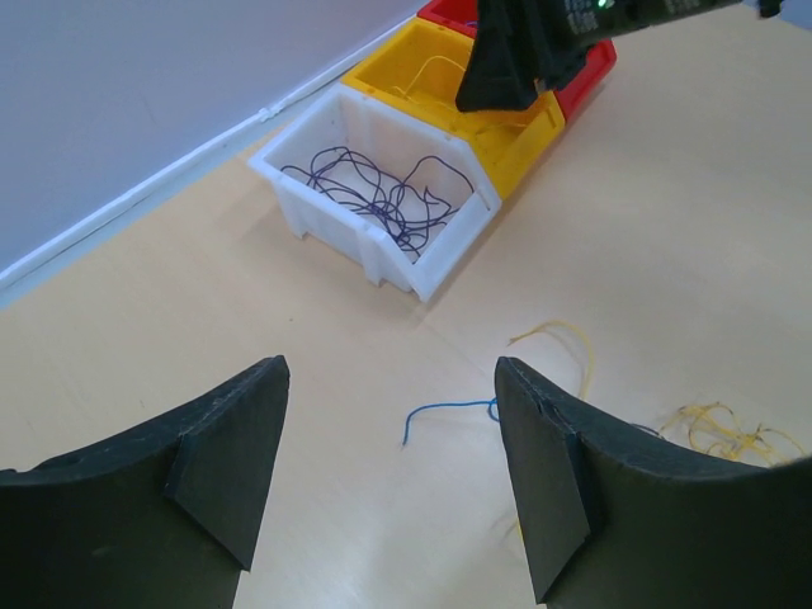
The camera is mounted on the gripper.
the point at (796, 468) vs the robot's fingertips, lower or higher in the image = Lower.
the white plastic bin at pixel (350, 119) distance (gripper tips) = 36.7cm.
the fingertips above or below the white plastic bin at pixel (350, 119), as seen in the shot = Below.
